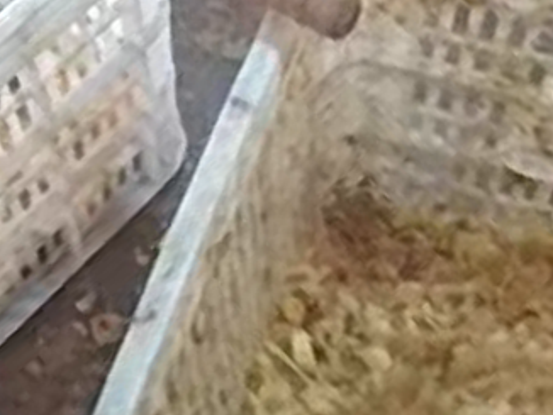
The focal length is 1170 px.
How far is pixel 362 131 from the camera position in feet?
2.600

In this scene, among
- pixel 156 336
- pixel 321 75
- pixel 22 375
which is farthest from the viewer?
pixel 22 375

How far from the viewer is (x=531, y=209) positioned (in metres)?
0.805

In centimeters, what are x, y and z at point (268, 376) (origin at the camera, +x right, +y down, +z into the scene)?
(-0.5, 10.8, 75.0)

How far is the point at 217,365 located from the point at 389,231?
0.230 metres

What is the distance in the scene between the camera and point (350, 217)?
836 mm

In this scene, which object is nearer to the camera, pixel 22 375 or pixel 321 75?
pixel 321 75

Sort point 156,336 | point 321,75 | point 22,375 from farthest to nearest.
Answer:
point 22,375 → point 321,75 → point 156,336

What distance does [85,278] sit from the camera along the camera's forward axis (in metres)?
0.846

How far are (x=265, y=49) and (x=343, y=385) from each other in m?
0.257

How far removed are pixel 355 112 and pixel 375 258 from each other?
0.351ft

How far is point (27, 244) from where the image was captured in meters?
0.785

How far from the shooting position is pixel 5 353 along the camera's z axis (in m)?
0.819

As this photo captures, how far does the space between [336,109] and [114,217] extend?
0.643 feet

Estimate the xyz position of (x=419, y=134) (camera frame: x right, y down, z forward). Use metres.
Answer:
(0.094, -0.048, 0.776)

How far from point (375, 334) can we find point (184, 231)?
25.4cm

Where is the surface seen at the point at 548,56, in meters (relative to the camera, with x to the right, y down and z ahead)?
(0.155, -0.086, 0.672)

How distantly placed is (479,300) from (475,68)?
0.161 metres

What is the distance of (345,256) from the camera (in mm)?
805

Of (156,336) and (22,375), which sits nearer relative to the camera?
(156,336)

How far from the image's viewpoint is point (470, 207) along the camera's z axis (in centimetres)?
82.2

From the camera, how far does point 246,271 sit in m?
0.668
